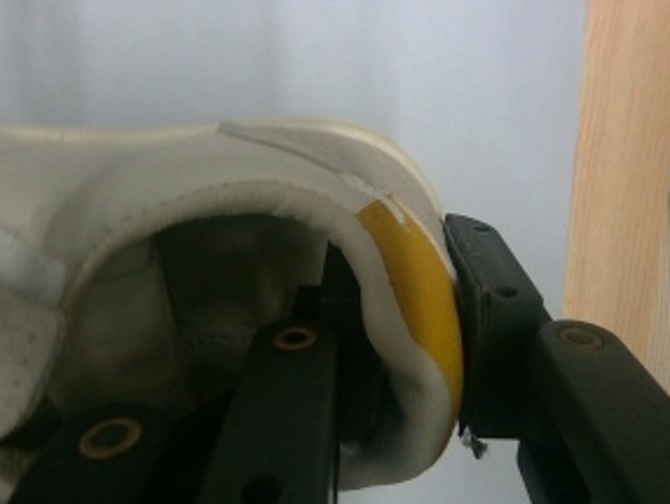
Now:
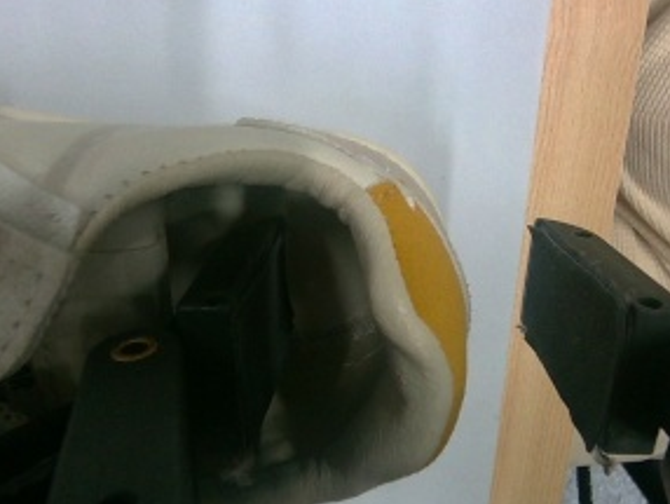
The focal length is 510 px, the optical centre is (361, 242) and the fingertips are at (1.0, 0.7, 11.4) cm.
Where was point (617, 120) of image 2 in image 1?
[667, 96]
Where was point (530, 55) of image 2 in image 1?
[572, 29]
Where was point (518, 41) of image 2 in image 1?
[558, 15]
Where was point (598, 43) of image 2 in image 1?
[644, 19]
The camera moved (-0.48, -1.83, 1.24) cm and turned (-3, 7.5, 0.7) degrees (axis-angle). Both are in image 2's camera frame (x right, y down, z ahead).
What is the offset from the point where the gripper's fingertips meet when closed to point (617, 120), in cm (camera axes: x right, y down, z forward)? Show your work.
Same point in image 1: (667, 96)
Lens distortion: small
Corrected for the turn = (667, 96) rotated by (3, -7.5, -0.7) degrees = (585, 74)
Parallax in y = 74 - 120 = -46 px
Pixels from centre = 74 - 242 = -168 px
Depth = (focal length * move down - pixels from centre * move ahead) / parallax = (510 * (-1.83) - (-168) * 1.24) / (-46) = (-933.3 - (-208.32)) / (-46) = -724.98 / (-46) = 15.8 cm
Right of the camera = (x - centre x) * depth / focal length = (617 - 361) * 15.8 / 510 = 7.9 cm
Down from the camera = (y - centre y) * depth / focal length = (120 - 242) * 15.8 / 510 = -3.8 cm
From the fingertips = (right, down, depth) - fingertips = (7.9, -3.8, 15.8) - (1.0, 0.7, 11.4) = (6.9, -4.5, 4.4) cm
Would closing now pinch that exact spot? no
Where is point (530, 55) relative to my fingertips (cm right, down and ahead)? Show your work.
Same point in image 1: (572, 29)
Lens distortion: small
Corrected for the turn = (572, 29) rotated by (3, -7.5, -0.7) degrees = (499, 5)
Parallax in y = 5 - 55 = -50 px
Pixels from centre = 5 - 242 = -237 px
Depth = (focal length * move down - pixels from centre * move ahead) / parallax = (510 * (-1.83) - (-237) * 1.24) / (-50) = (-933.3 - (-293.88)) / (-50) = -639.42 / (-50) = 12.8 cm
Right of the camera = (x - centre x) * depth / focal length = (530 - 361) * 12.8 / 510 = 4.2 cm
Down from the camera = (y - centre y) * depth / focal length = (55 - 242) * 12.8 / 510 = -4.7 cm
From the fingertips = (right, down, depth) - fingertips = (4.2, -4.7, 12.8) - (1.0, 0.7, 11.4) = (3.2, -5.4, 1.4) cm
Would closing now pinch that exact spot? no
